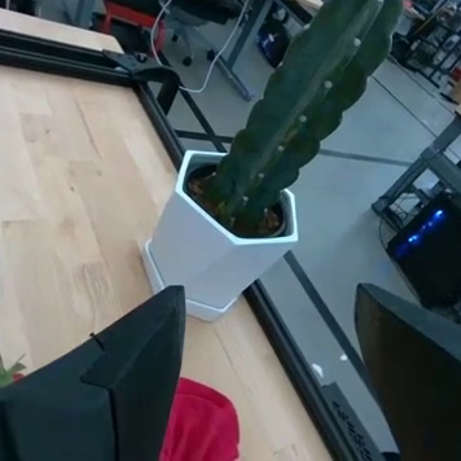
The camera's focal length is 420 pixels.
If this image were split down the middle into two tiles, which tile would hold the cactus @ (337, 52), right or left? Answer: right
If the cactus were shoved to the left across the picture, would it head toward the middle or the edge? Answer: the middle
